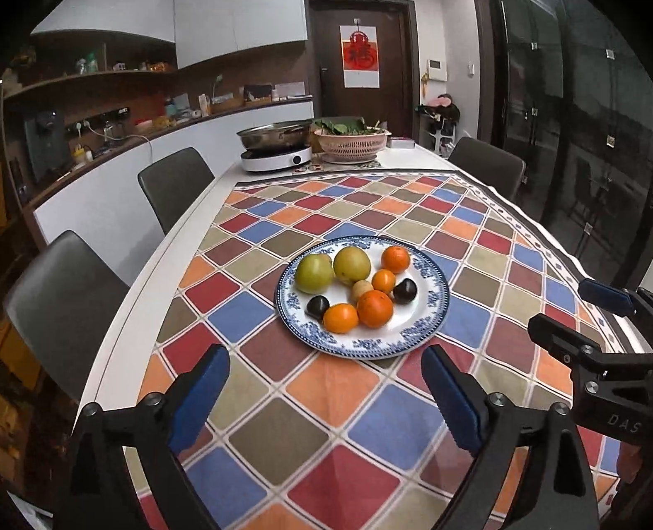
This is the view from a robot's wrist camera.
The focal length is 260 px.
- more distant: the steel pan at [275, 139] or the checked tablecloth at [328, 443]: the steel pan
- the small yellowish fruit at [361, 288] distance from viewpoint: 30 cm
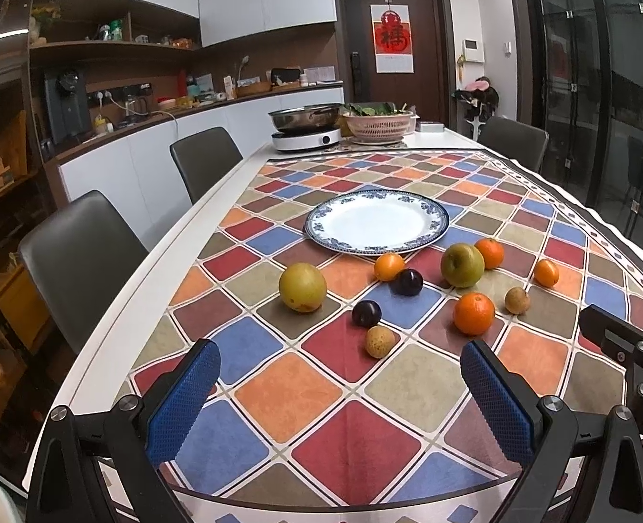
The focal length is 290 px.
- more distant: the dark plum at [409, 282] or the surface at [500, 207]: the surface at [500, 207]
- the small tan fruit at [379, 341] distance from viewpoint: 23 cm
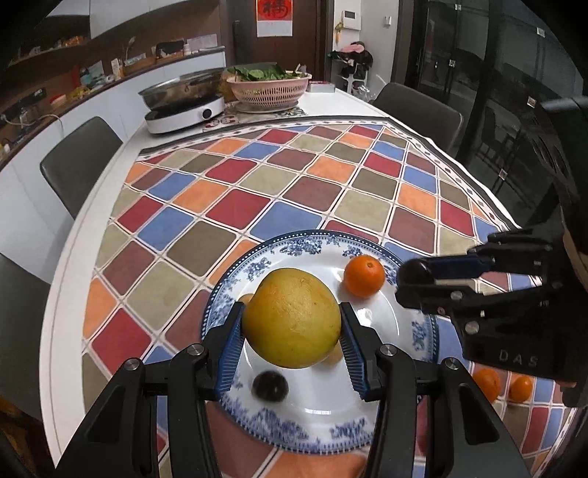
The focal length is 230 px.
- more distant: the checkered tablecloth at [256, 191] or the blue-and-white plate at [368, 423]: the checkered tablecloth
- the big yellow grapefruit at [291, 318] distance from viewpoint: 9 cm
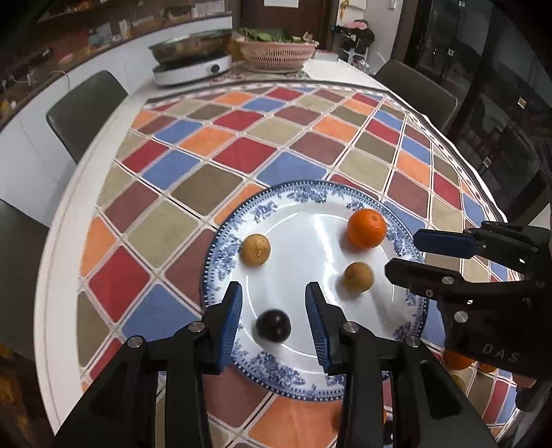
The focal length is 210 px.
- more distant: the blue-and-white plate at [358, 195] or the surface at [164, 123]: the surface at [164, 123]
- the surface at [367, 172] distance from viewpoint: 27 cm
